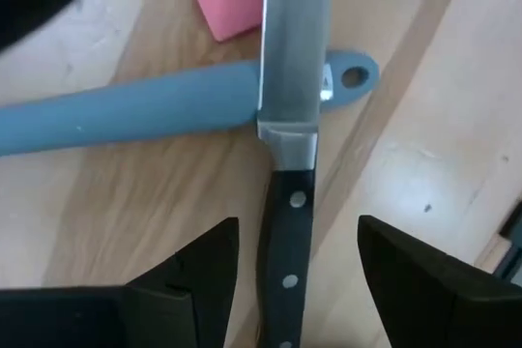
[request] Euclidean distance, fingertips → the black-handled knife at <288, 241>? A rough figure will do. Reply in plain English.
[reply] The Euclidean distance from the gripper fingertips to the black-handled knife at <288, 241> is 9 millimetres.
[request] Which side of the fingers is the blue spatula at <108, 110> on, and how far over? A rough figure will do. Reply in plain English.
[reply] Measured sideways from the fingers, the position of the blue spatula at <108, 110> is 61 millimetres to the left.
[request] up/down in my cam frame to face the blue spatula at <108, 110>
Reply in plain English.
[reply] From the wrist cam's viewpoint, getting the tool on the blue spatula at <108, 110> means going up.
